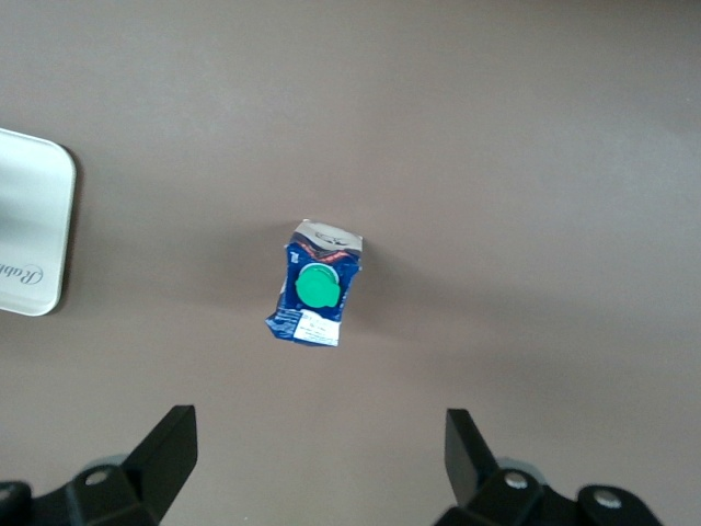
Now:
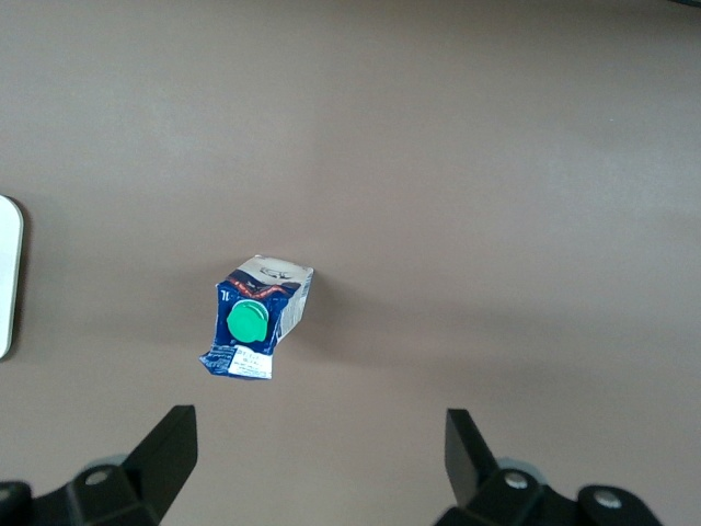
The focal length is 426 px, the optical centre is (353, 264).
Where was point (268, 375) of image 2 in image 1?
[335, 342]
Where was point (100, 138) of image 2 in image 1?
[149, 86]
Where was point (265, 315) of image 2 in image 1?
[337, 279]
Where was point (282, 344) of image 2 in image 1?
hidden
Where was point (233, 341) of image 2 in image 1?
[300, 305]
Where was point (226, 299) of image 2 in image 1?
[295, 261]
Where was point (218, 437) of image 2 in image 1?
[253, 401]
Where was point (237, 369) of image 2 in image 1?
[303, 334]
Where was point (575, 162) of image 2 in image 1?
[643, 144]
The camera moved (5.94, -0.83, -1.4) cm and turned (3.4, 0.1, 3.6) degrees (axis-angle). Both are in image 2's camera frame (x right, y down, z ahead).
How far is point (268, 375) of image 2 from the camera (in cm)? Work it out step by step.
Same point in image 1: (335, 342)
Lens distortion: small
Corrected for the turn = (335, 342) rotated by (-3.4, -0.1, -3.6) degrees = (340, 369)
Parallax in x = 340 − 268 = 72 px
Pixels from centre = 340 − 353 = -13 px
Depth = (focal length × move right − pixels from centre × move ahead) / parallax = (426 × 5.94 − (-13) × (-1.4)) / 72 = (2530.44 − 18.2) / 72 = 2512.24 / 72 = 34.9 cm
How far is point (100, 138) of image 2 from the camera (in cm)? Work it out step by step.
Same point in image 1: (149, 86)
Lens distortion: small
Corrected for the turn = (149, 86) rotated by (-3.4, -0.1, -3.6) degrees = (143, 128)
Parallax in x = 143 − 100 = 43 px
Pixels from centre = 143 − 353 = -210 px
Depth = (focal length × move right − pixels from centre × move ahead) / parallax = (426 × 5.94 − (-210) × (-1.4)) / 43 = (2530.44 − 294) / 43 = 2236.44 / 43 = 52.0 cm
